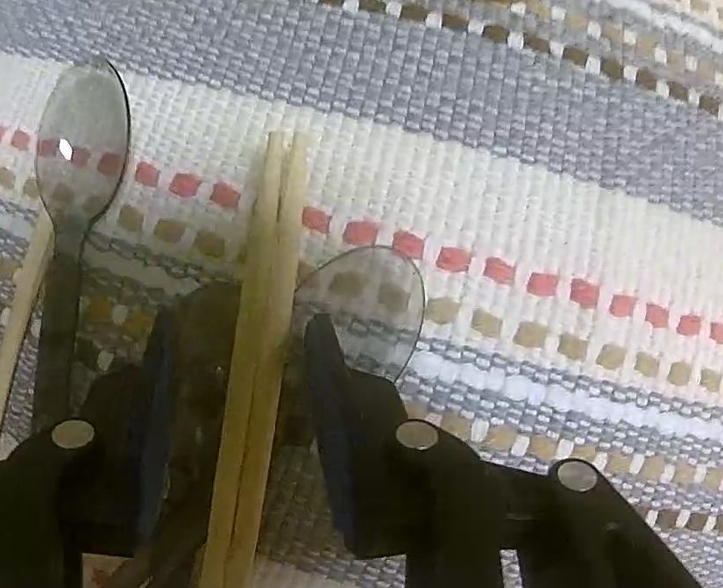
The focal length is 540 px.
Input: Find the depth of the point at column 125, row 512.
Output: 6.7 cm.
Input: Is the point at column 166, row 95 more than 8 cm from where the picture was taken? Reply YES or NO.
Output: YES.
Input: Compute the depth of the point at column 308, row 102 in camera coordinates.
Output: 14.5 cm.
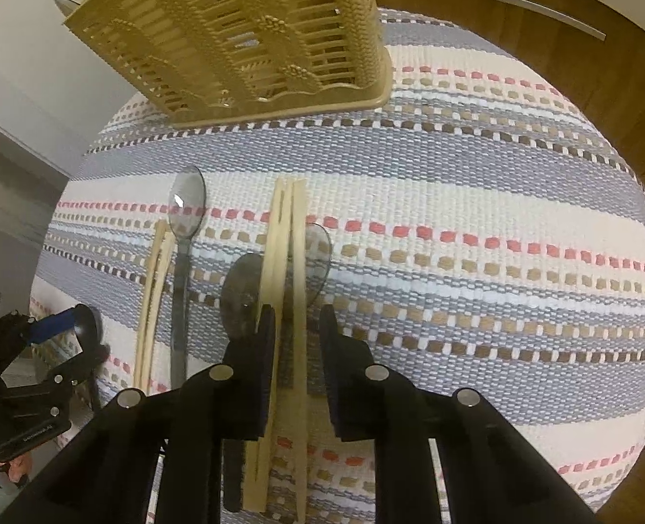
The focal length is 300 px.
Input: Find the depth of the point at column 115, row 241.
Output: 20.8 cm.
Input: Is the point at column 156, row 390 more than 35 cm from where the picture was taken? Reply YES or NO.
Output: NO.
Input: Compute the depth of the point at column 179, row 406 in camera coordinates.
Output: 6.4 cm.
